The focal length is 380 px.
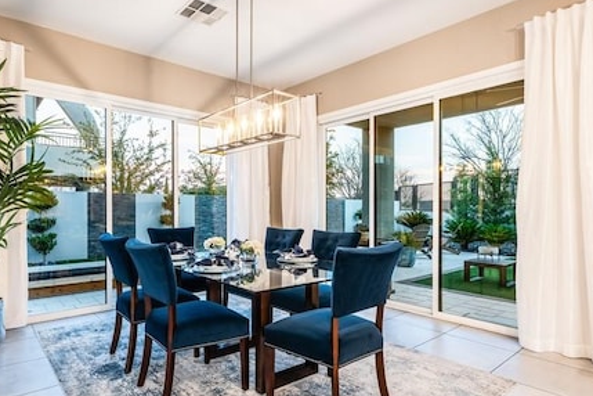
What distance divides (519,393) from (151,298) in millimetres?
2439

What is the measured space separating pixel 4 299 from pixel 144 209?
1663 millimetres

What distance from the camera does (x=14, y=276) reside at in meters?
3.38

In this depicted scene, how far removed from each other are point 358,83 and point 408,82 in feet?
2.30

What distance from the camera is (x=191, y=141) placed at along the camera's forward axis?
4.97m

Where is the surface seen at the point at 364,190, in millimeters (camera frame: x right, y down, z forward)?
(845, -84, 4885)

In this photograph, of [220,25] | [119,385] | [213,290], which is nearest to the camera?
[119,385]

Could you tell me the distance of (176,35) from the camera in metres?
3.99

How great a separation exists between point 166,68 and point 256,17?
1.59 meters

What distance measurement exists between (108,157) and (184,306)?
8.28 feet

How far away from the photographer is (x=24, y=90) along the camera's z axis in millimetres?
3407

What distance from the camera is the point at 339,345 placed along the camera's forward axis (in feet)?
6.58

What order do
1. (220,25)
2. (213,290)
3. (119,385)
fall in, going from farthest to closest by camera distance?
(220,25) → (213,290) → (119,385)

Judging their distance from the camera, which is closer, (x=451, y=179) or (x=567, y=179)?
(x=567, y=179)

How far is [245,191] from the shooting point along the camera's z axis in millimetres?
5265

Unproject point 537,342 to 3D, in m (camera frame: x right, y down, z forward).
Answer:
(1.94, 1.18, 3.15)

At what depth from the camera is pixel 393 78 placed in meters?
4.42

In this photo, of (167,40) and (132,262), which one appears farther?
(167,40)

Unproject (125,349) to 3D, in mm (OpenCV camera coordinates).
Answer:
(-1424, 1255, 2956)

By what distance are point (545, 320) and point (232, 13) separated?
150 inches

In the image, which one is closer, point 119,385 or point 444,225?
point 119,385

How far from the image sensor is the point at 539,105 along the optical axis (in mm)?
3276

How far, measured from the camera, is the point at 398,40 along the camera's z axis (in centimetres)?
427
